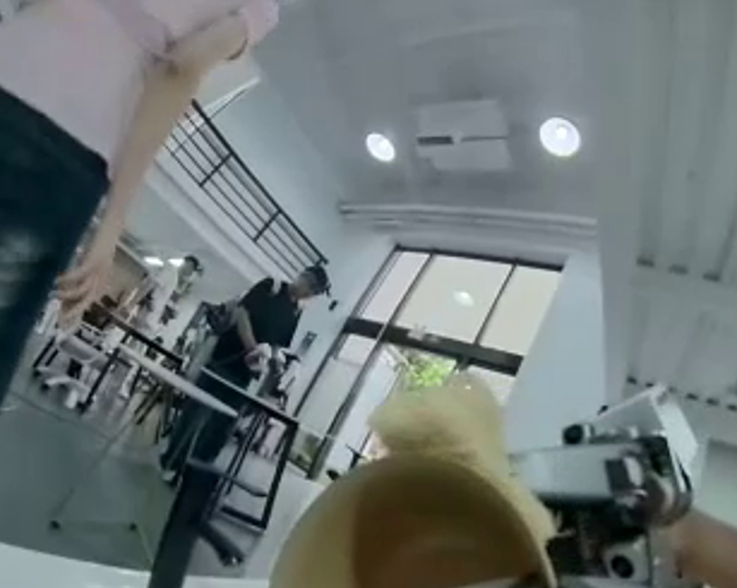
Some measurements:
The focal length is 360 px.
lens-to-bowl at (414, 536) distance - 0.12 m
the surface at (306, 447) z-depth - 5.77 m
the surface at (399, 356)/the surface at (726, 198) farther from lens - the surface at (399, 356)
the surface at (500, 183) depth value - 5.84 m
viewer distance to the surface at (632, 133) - 1.43 m
